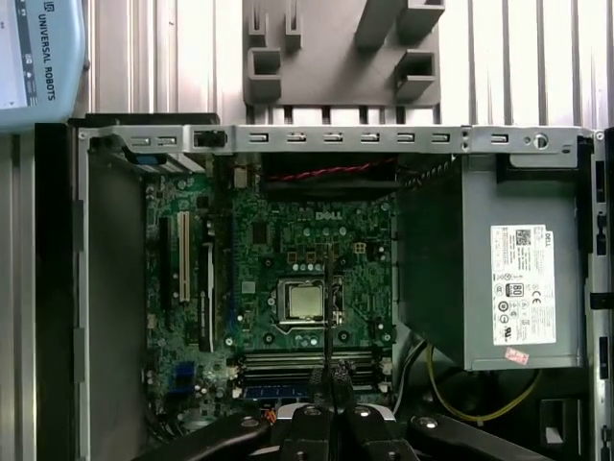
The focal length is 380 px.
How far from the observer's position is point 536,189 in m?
0.247

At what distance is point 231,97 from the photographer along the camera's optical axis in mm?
392

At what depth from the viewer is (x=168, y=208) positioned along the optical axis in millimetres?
376

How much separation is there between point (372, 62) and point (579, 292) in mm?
285

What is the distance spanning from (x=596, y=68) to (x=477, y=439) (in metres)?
0.478

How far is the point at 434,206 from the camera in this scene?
294 mm

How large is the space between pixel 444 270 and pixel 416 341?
0.146 metres

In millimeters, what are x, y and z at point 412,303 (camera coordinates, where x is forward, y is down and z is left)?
(351, 63, -98)

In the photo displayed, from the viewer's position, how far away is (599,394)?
23.9 cm

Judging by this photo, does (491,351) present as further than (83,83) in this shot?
No

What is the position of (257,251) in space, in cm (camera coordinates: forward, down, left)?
(38.1, 1.5, 4.8)

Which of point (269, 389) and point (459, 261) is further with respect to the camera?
point (269, 389)

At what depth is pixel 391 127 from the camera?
22.8 cm

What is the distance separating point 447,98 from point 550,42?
132mm

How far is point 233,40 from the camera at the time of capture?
39.3 cm

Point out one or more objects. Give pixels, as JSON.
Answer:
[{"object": "thin dark blade", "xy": [329, 286]}]

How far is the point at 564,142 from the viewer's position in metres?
0.235
